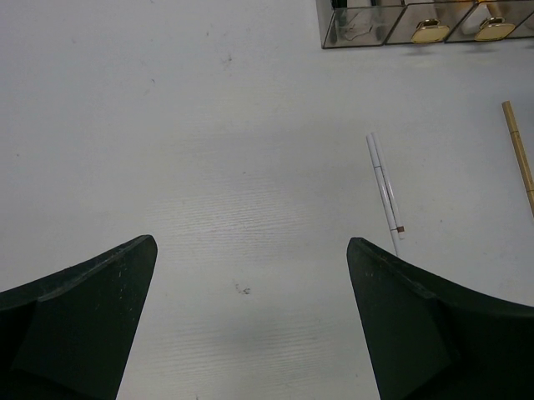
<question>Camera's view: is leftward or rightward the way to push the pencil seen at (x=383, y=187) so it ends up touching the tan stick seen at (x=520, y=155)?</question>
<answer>Rightward</answer>
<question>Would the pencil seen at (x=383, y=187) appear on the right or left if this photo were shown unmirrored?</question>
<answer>Right</answer>
